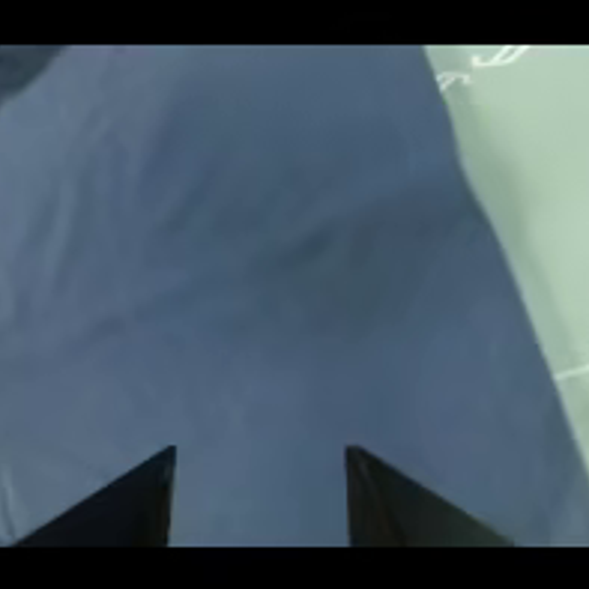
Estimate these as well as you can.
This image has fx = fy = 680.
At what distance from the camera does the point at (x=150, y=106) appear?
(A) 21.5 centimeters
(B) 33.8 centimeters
B
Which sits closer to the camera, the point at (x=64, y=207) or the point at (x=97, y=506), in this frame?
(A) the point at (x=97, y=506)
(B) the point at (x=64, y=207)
A
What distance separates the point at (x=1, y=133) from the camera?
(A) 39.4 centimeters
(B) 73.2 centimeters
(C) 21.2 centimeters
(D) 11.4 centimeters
A
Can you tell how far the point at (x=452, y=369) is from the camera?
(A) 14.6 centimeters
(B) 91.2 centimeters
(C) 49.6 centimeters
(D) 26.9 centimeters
D
